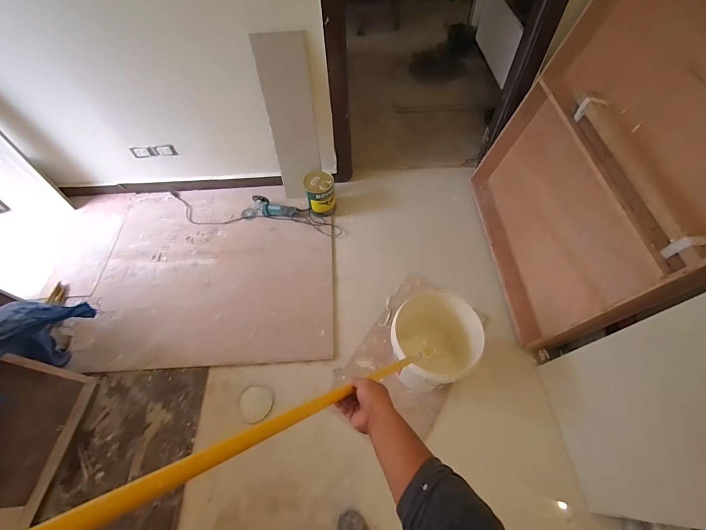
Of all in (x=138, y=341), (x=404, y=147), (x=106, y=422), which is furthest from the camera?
(x=404, y=147)

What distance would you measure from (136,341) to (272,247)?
73.9 centimetres

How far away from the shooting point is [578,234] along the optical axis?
1.231 meters

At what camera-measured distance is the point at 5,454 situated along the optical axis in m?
1.026

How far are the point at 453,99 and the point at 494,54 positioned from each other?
44.5 centimetres

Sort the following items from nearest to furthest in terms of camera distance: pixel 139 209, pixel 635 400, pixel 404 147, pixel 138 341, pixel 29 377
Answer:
pixel 635 400 < pixel 29 377 < pixel 138 341 < pixel 139 209 < pixel 404 147

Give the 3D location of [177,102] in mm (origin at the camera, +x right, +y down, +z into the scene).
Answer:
(-970, -898, 1776)

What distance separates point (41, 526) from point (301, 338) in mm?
1226

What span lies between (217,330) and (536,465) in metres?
1.435

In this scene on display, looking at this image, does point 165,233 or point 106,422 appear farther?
point 165,233

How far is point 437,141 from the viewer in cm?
207.2

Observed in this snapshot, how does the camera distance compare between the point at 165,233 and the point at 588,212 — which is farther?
the point at 165,233

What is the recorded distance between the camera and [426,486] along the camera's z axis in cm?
40.1

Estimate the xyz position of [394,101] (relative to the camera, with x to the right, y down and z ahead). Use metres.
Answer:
(0.336, -1.310, 2.575)

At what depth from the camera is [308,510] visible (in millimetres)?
1113

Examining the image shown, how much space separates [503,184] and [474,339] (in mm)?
1076

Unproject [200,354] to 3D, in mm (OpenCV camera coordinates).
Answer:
(-673, 395, 1418)

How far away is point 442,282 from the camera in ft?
5.007

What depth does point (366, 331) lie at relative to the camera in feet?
4.769

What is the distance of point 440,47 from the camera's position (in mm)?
2326

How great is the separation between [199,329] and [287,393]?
1.718 ft

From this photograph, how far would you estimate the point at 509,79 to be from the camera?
157.5cm
